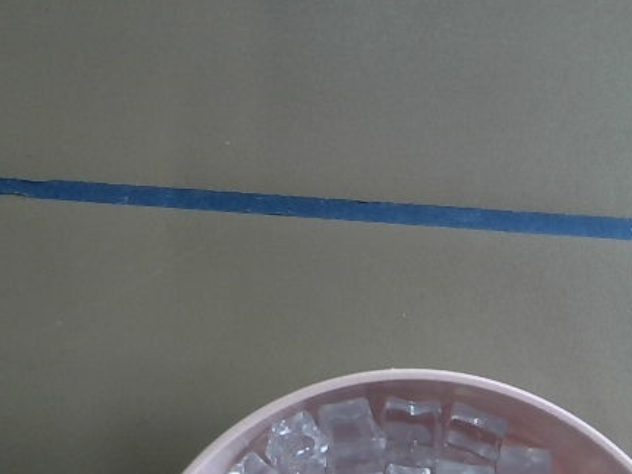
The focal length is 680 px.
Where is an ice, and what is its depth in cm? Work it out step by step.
Position in the image: (476, 432)
Opposite edges: (447, 420), (500, 442)
Apparent span = sqrt((500 - 447)^2 + (442 - 420)^2) = 57 px
Physical span ≈ 2.2 cm
Depth = focal length * physical span / apparent span = 680 * 2.2 / 57 = 26.2 cm
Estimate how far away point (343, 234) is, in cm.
32.7
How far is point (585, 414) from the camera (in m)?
0.315
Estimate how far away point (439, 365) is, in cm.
32.1
